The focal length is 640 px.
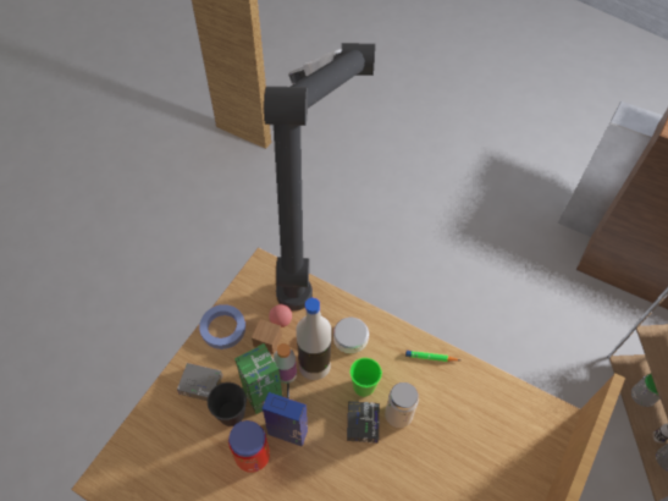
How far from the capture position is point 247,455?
1.286m

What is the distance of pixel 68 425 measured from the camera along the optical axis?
225.4 centimetres

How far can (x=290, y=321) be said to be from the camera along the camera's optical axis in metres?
1.568

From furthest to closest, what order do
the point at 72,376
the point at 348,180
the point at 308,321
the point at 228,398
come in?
the point at 348,180
the point at 72,376
the point at 228,398
the point at 308,321

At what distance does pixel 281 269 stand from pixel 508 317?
4.325ft

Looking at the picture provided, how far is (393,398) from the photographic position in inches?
53.41

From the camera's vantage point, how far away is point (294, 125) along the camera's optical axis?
3.972ft

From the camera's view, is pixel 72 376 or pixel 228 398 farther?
pixel 72 376

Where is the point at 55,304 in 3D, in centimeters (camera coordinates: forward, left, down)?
(253.3, 113.4, 22.1)

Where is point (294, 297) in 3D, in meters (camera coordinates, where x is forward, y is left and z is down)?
(1.593, 0.098, 0.117)

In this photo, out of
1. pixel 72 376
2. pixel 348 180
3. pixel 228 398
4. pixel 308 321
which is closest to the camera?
pixel 308 321

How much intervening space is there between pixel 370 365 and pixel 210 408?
374 millimetres

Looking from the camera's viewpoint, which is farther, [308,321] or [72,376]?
[72,376]

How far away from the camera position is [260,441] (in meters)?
1.300

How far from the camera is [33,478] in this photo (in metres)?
2.147

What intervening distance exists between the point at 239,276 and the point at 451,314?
1.132 m

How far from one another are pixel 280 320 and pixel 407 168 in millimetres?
1581

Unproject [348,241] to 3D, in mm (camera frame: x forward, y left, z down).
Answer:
(2726, -61, -38)

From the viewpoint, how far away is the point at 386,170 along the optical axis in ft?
9.672

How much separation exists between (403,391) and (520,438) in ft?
0.991

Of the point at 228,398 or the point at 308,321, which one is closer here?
the point at 308,321

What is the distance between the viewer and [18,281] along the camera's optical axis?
259.2 centimetres

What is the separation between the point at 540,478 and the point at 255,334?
70.3 centimetres
